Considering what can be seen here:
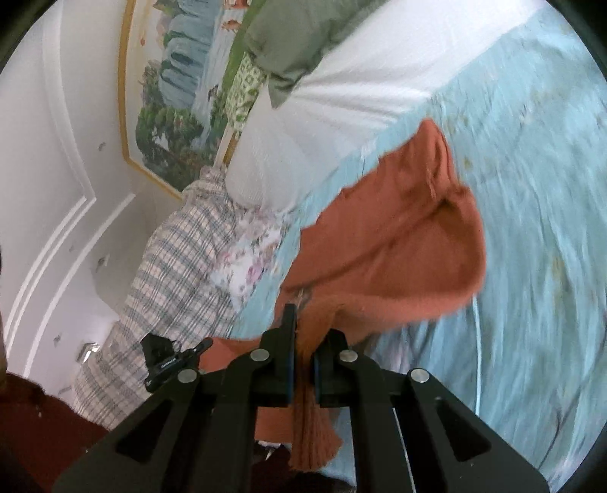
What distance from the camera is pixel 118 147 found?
1.436m

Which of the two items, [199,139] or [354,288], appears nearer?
[354,288]

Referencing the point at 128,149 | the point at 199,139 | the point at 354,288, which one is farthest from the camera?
the point at 128,149

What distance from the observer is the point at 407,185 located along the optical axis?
1.123ft

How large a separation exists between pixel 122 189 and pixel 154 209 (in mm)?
473

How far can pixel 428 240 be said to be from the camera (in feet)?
0.720

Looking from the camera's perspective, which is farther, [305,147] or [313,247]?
[305,147]

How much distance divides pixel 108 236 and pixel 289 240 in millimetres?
2566

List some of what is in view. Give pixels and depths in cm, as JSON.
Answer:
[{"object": "gold-framed painting", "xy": [171, 87], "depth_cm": 88.5}]

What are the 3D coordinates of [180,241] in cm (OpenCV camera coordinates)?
(-49.1, -2.7, 86.6)

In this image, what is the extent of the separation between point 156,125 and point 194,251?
3.247ft

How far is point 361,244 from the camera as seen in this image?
1.164 ft

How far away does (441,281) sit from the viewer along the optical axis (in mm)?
171

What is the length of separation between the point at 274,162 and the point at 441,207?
2.173ft

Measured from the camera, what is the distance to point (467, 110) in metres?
0.254

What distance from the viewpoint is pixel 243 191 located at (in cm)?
97.7

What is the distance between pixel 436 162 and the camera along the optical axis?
11.09 inches

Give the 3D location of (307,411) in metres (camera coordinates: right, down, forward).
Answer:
(0.003, 0.068, 0.080)
